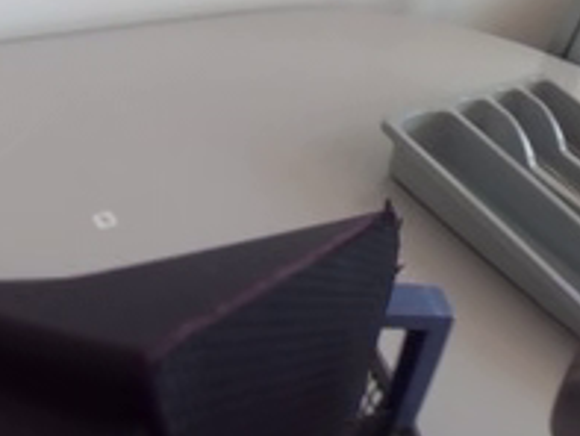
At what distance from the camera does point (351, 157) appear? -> Around 660 millimeters
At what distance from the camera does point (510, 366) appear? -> Around 502 millimeters
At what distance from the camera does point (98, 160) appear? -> Around 575 millimeters
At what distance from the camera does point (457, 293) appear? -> Around 552 millimeters
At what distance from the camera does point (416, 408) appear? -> Around 312 millimeters
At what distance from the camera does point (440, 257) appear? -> Around 581 millimeters
